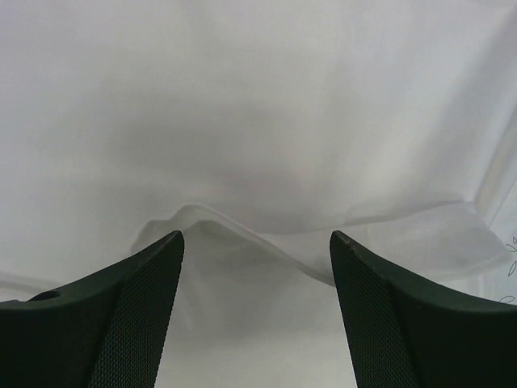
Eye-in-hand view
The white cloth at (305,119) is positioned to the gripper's right.
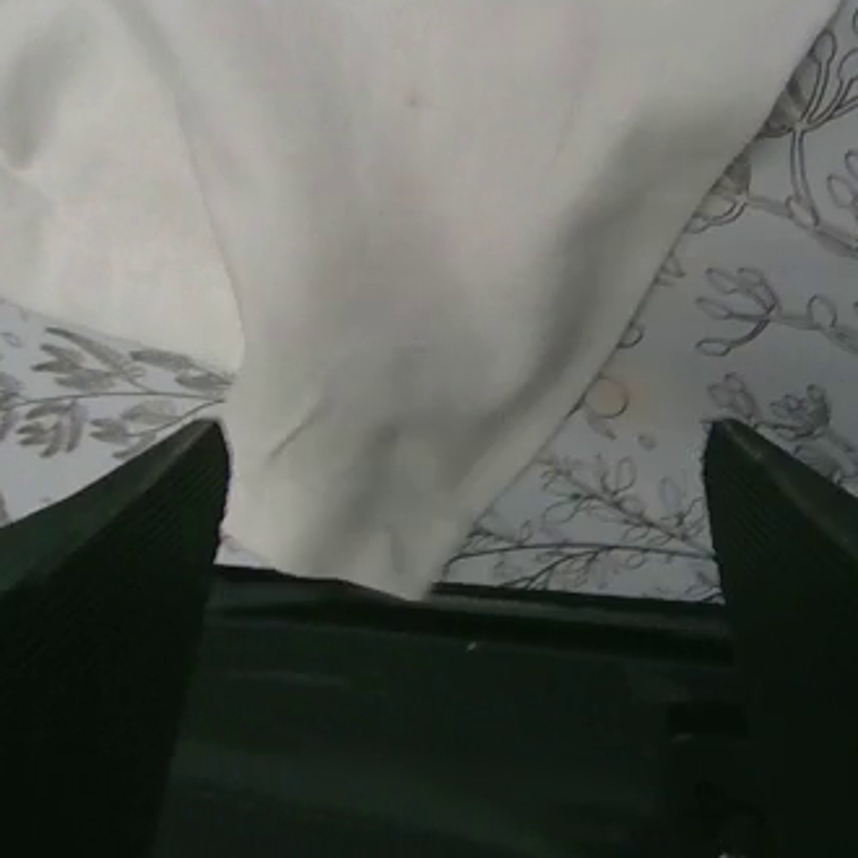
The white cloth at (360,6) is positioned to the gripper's left.
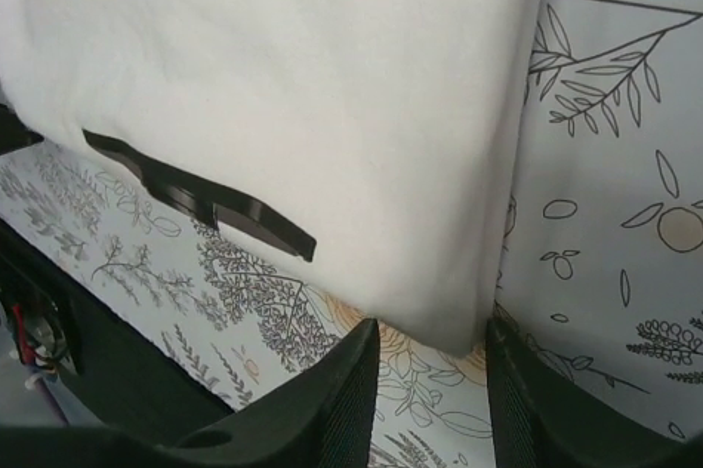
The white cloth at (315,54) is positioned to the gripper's left.
